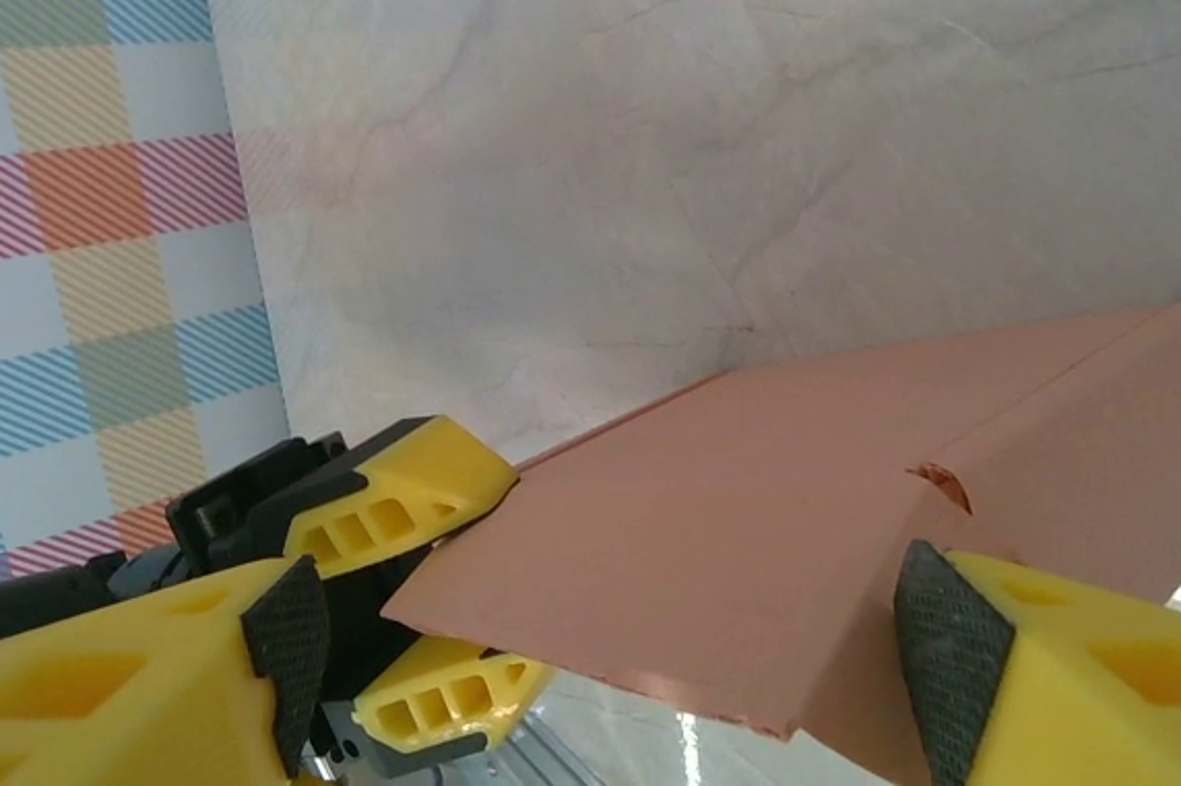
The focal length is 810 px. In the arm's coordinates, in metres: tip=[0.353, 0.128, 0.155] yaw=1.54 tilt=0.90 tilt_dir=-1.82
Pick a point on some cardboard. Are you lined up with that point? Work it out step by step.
Cardboard: at (696, 558)
Spot straight below the gripper: (870, 458)
Error right in the picture ≈ -0.015 m
Error up in the picture ≈ -0.015 m
Picture right, in the arm's axes = (cos(yaw), sin(yaw)) = (cos(1.54), sin(1.54)) = (0.031, 1.000)
Picture up, in the arm's axes = (-sin(yaw), cos(yaw)) = (-1.000, 0.031)
Move = error right · picture right + error up · picture up = -0.015 · (0.031, 1.000) + (-0.015) · (-1.000, 0.031) = (0.015, -0.015) m
Target = tip + move = (0.353, 0.128) + (0.015, -0.015) = (0.368, 0.113) m
Distance to move = √(0.015² + (-0.015)²) = 0.021 m
Lined up (within 0.02 m)? 0.021 ≥ 0.02, so no
